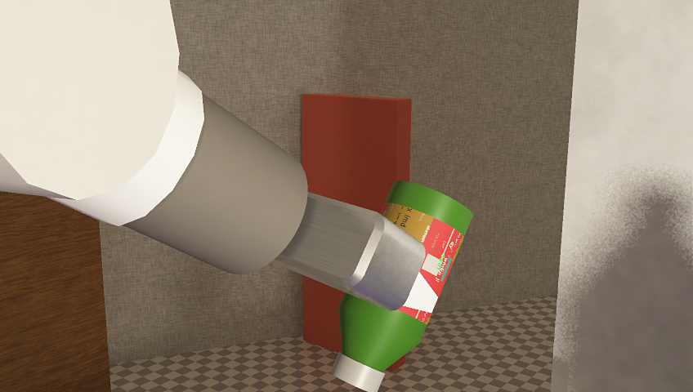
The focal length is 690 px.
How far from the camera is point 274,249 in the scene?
30.4 centimetres

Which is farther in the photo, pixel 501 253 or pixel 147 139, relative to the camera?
pixel 501 253

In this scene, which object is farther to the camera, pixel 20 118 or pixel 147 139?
pixel 147 139

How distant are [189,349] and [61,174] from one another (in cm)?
304.0

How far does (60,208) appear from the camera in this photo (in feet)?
7.974

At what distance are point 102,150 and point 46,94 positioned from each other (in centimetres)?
2.8

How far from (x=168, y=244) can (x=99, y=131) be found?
8.4cm

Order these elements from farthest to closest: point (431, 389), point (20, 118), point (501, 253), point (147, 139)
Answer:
point (501, 253)
point (431, 389)
point (147, 139)
point (20, 118)

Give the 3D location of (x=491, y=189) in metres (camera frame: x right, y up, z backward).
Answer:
(0.745, 0.031, -3.554)

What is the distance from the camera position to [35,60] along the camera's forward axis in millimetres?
193

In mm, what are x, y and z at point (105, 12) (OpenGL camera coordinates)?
(-75, 57, -216)

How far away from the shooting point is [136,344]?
3.004 m

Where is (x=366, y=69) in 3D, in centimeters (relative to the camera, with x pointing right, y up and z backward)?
(9.1, 57.7, -316.2)

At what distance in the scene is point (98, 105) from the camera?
0.709ft

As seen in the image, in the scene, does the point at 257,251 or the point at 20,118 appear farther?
the point at 257,251

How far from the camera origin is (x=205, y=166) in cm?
26.5

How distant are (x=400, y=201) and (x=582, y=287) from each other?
0.452 m

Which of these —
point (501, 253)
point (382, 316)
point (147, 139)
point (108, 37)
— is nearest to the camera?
point (108, 37)

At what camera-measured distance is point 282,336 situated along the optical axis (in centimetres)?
326.3

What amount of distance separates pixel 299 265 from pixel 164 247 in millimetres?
2776

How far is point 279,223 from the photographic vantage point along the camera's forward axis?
299 mm

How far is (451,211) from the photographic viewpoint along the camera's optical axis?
0.403 meters
